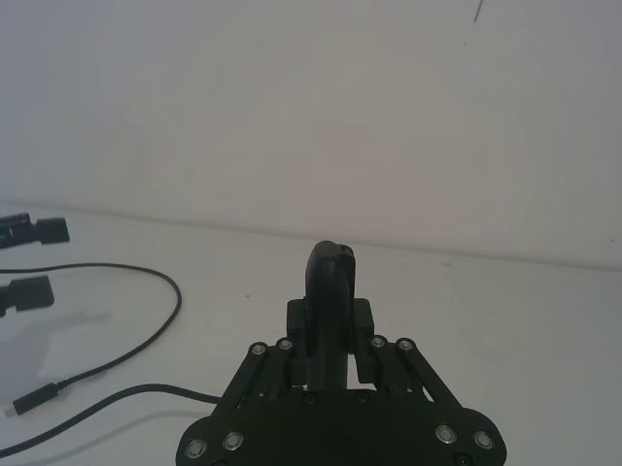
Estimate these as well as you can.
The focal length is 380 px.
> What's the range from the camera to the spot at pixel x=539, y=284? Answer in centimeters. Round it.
48 cm
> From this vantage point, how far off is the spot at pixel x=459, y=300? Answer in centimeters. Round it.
45 cm
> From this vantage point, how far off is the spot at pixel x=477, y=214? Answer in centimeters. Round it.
54 cm
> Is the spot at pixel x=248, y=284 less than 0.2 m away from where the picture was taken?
no
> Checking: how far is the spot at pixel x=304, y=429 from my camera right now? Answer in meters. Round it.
0.10 m
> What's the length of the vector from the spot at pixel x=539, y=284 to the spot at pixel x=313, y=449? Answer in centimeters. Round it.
49 cm
